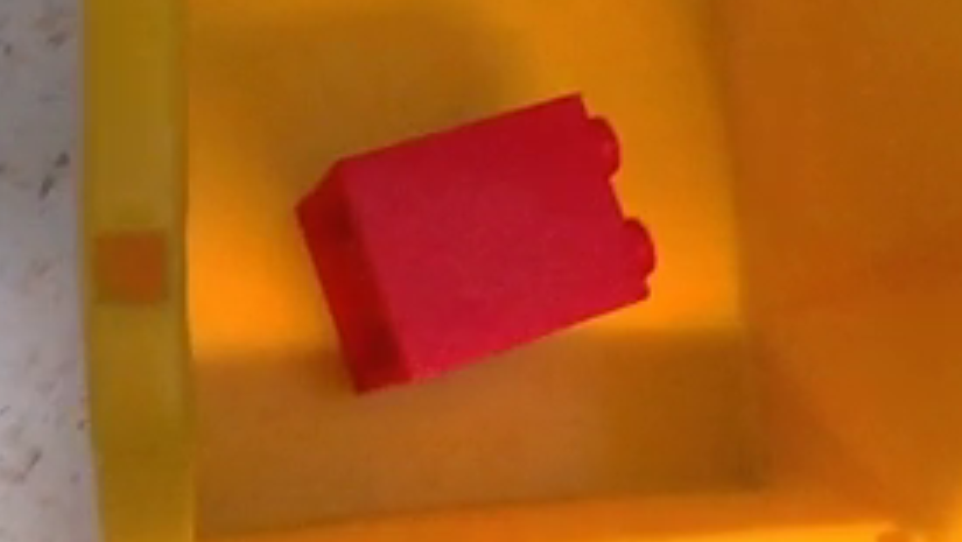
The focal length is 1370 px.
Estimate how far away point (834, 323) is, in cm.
20.5
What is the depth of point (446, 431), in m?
0.216
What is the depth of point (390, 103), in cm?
22.0
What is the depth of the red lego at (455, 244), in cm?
20.0
